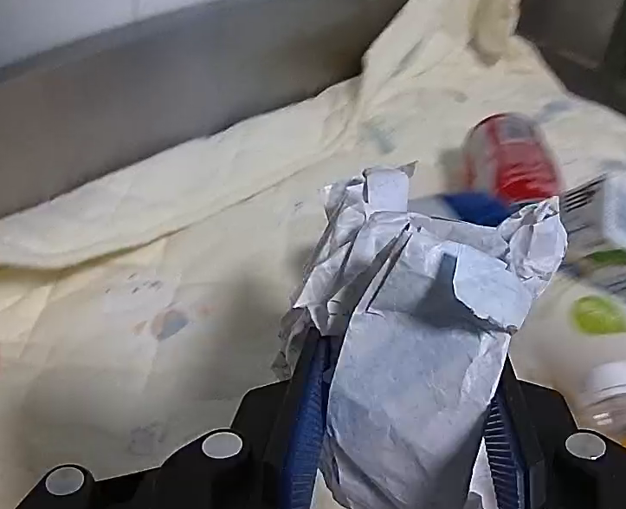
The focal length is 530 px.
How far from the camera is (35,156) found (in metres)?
0.30

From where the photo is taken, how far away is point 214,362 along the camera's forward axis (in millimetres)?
277

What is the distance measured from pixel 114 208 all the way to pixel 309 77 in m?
0.23

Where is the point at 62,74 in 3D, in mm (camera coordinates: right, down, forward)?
(-154, -102, 283)

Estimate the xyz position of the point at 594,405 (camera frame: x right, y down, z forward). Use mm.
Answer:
(116, 67, 198)

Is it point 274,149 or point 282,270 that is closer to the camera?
point 282,270

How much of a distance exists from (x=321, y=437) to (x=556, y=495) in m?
0.05

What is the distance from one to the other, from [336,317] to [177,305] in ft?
0.67

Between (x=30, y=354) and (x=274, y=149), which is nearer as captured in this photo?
(x=30, y=354)

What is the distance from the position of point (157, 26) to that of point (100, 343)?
0.668 ft

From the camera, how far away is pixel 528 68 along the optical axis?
581 mm

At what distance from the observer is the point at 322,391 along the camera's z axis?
10.6 cm

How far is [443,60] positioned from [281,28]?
236mm

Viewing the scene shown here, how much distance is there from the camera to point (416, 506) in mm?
98

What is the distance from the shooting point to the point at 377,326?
106 millimetres

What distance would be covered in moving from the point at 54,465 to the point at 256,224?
20.2cm

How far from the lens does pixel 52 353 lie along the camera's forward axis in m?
0.27

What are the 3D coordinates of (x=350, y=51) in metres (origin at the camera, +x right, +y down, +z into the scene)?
(0.033, -0.196, 0.493)

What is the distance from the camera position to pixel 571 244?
0.26m

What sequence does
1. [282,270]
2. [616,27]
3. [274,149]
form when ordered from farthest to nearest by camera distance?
[616,27]
[274,149]
[282,270]

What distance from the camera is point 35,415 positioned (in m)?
0.24

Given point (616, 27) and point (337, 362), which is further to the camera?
point (616, 27)

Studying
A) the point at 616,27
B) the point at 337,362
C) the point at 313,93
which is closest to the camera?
the point at 337,362
